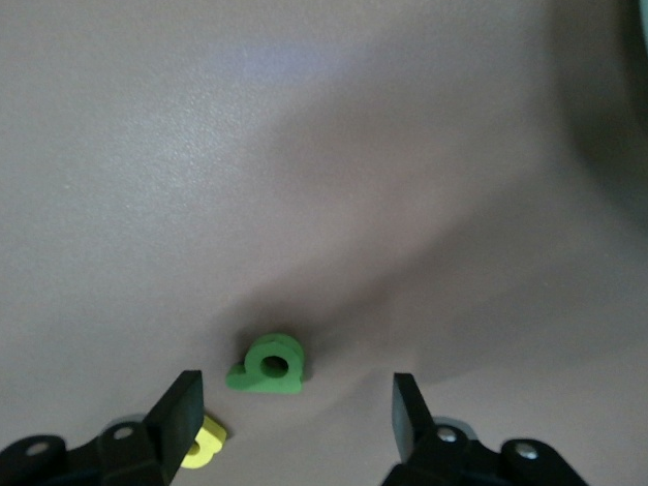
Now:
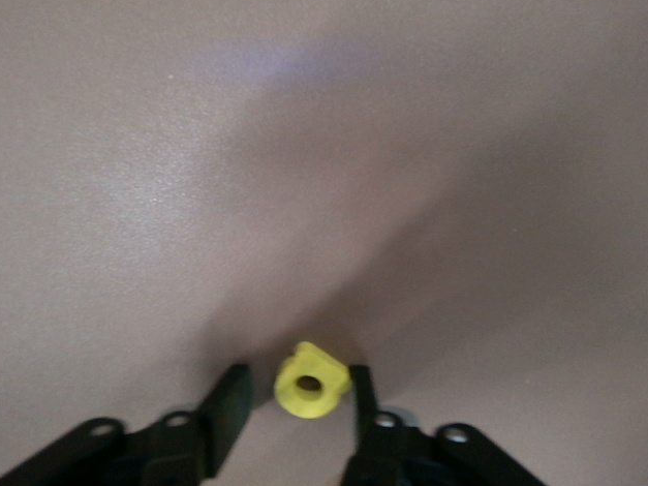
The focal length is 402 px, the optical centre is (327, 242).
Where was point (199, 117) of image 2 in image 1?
[90, 219]
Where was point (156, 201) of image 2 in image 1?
[55, 279]
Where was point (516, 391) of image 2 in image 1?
[354, 470]
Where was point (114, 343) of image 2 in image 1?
[21, 383]
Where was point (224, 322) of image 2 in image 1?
[109, 379]
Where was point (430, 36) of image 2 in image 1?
[285, 175]
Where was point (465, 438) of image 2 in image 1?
on the gripper
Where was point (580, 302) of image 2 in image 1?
hidden
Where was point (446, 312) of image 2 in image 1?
[294, 400]
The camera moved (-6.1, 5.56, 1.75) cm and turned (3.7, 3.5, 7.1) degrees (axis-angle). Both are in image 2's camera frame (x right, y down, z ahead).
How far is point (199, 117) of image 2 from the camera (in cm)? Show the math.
Same point in image 1: (90, 219)
Lens distortion: small
Corrected for the turn = (90, 219) rotated by (-3.7, -3.5, -7.1) degrees = (56, 277)
Parallax in y = 277 - 117 = 160 px
Pixels from centre = 277 - 242 = 35 px
Depth = (focal length × move down - pixels from centre × move ahead) / parallax = (402 × 5.56 - 35 × 1.75) / 160 = (2235.12 - 61.25) / 160 = 2173.87 / 160 = 13.6 cm
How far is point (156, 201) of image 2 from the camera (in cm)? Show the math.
Same point in image 1: (55, 279)
Lens distortion: small
Corrected for the turn = (55, 279) rotated by (-3.7, -3.5, -7.1) degrees = (23, 345)
Parallax in y = 345 - 201 = 144 px
Pixels from centre = 345 - 242 = 103 px
Depth = (focal length × move down - pixels from centre × move ahead) / parallax = (402 × 5.56 - 103 × 1.75) / 144 = (2235.12 - 180.25) / 144 = 2054.87 / 144 = 14.3 cm
